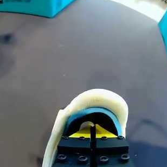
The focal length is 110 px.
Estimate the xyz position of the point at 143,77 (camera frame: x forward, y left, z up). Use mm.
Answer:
(246, -143, 14)

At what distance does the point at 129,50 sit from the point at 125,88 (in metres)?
0.12

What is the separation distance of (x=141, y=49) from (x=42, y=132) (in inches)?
12.82

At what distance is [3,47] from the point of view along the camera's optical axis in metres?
0.23

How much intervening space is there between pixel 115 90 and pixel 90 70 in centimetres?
6.5

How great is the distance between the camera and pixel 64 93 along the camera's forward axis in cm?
20.0

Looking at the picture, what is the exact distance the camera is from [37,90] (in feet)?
0.64

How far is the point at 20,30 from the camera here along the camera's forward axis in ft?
0.86

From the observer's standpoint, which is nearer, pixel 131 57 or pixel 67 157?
pixel 67 157

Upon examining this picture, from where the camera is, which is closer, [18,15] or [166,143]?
[166,143]

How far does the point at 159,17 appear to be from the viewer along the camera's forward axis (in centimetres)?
258.8

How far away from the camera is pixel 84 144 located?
0.07 meters

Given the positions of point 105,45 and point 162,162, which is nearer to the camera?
point 162,162

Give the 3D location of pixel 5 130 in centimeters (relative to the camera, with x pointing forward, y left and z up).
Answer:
(15.1, 13.8, -8.1)

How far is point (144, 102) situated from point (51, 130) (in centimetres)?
19.1

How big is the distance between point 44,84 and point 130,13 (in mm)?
467

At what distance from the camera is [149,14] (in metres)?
2.48

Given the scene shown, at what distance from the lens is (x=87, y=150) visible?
71mm

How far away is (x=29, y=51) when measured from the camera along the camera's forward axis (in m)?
0.23

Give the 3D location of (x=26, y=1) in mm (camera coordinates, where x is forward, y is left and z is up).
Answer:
(258, 185, 253)

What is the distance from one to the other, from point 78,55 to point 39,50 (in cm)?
9.1

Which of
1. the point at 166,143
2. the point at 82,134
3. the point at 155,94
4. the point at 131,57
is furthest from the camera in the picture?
the point at 131,57

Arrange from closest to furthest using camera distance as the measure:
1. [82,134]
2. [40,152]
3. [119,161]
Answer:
[119,161]
[82,134]
[40,152]
